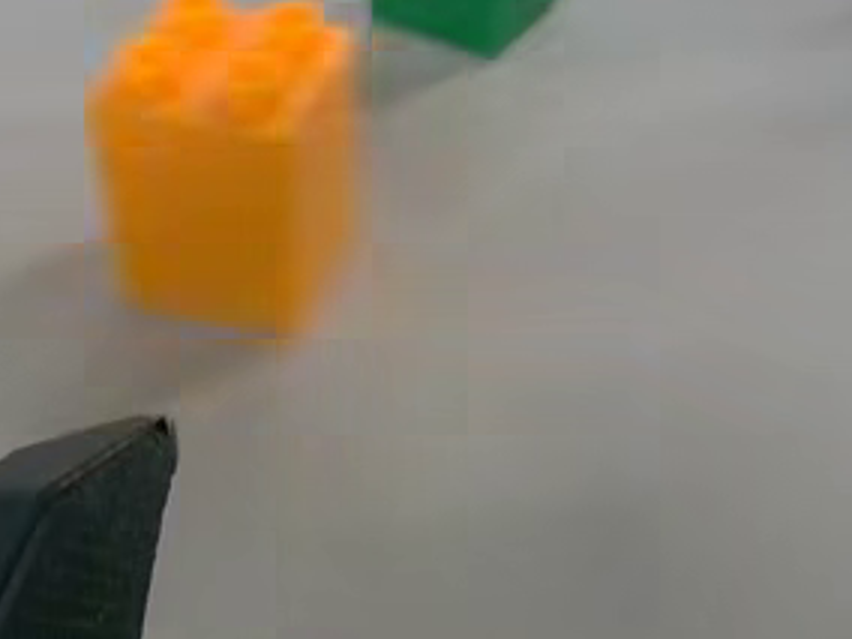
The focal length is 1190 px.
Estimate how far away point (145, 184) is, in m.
0.177
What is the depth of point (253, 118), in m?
0.167
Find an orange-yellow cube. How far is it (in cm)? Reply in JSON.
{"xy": [217, 109], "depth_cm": 16.8}
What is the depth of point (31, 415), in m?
0.170
